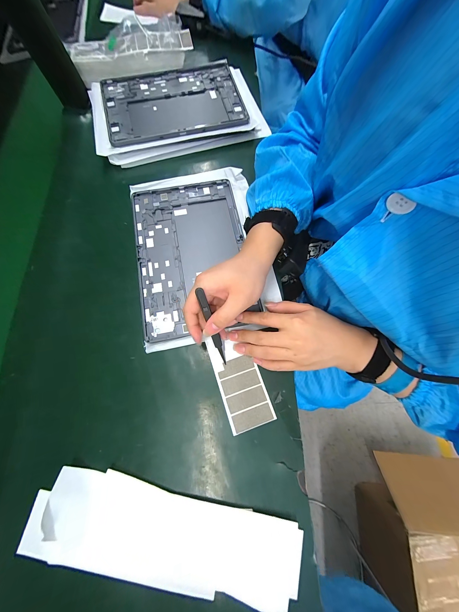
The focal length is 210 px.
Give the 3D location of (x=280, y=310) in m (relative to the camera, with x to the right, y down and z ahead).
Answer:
(0.070, 0.007, 0.289)

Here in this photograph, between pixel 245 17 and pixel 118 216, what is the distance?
49.4 cm

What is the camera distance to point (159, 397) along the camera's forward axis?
0.907ft

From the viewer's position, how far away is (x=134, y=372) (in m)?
0.28

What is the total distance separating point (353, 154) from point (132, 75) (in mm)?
491

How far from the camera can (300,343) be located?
251 mm

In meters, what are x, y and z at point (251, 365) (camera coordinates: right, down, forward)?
(0.029, 0.080, 0.285)

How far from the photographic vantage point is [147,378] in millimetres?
282

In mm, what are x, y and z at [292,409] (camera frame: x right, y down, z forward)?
(81, 133, 270)

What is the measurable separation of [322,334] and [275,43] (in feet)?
2.41

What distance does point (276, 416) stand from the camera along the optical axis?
10.39 inches

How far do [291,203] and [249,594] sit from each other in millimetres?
443

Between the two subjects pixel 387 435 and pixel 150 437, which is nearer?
pixel 150 437

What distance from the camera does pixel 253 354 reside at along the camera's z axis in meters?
0.28

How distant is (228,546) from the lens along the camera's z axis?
245 mm

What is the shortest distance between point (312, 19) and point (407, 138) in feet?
2.05

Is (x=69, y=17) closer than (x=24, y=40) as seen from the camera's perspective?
No

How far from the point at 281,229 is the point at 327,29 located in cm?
60.2

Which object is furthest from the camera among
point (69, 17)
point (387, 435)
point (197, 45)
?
point (387, 435)

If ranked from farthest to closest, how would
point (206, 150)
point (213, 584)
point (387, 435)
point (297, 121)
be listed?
point (387, 435) → point (206, 150) → point (297, 121) → point (213, 584)

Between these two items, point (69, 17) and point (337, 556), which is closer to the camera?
point (69, 17)

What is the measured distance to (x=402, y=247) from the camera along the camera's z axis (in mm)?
185

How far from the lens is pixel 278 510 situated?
240 millimetres
